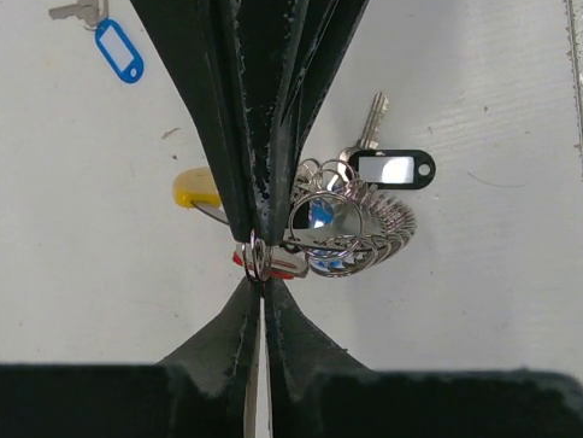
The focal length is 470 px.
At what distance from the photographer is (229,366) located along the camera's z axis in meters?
0.08

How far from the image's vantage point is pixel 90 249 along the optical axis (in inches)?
13.69

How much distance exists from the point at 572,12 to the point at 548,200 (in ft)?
0.30

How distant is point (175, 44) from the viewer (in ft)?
0.30

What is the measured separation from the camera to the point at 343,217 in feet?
0.82

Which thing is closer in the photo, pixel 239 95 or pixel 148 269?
pixel 239 95

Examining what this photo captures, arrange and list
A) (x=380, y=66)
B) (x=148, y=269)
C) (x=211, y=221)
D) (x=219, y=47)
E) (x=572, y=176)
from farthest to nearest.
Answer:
(x=148, y=269) → (x=211, y=221) → (x=380, y=66) → (x=572, y=176) → (x=219, y=47)

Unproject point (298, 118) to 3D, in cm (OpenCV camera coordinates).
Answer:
(0.2, -2.7, 13.1)

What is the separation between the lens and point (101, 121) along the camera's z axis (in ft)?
1.08

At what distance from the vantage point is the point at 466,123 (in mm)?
256

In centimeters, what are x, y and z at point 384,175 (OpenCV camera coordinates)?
(5.2, -2.4, 27.1)

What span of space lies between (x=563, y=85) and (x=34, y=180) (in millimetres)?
357

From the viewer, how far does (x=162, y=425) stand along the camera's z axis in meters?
0.03

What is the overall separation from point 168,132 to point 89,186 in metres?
0.08

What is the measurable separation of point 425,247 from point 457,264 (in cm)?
1.9

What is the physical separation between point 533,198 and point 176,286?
0.744ft

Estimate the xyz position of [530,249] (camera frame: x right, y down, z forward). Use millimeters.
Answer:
(125, 16, 253)

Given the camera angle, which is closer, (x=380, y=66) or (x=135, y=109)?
(x=380, y=66)

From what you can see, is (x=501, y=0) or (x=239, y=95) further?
(x=501, y=0)

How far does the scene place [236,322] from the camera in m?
0.10

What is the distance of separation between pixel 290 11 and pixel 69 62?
0.31 metres

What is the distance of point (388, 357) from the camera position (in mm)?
284

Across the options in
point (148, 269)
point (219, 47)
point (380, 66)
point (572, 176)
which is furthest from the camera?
point (148, 269)
